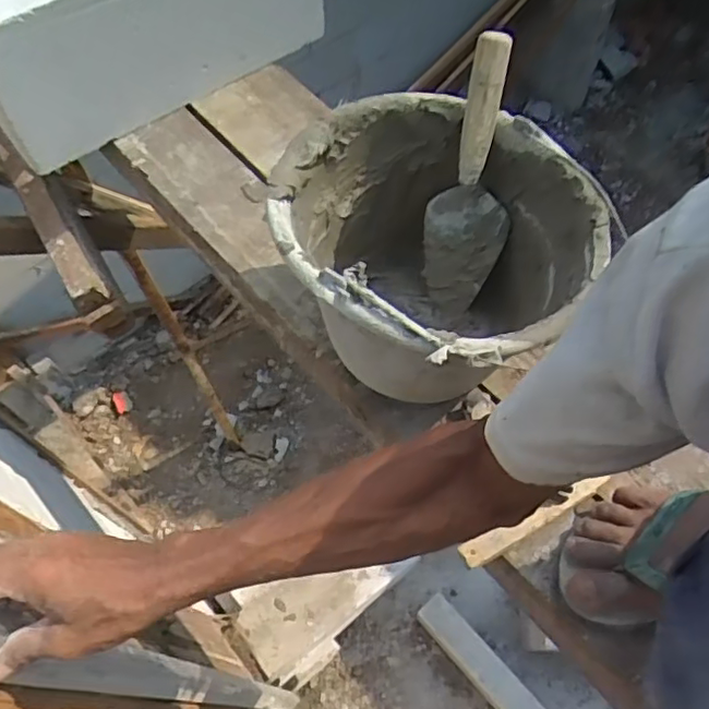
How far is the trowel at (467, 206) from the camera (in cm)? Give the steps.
Edges: (478, 39), (469, 308)
Real span: about 26.4 cm
Span in the image = sqrt((478 - 469)^2 + (308 - 39)^2) = 269 px
Focal length: about 660 px
Distance from the camera = focal length * real span / span in the image = 660 * 26.4 / 269 = 64.8 cm
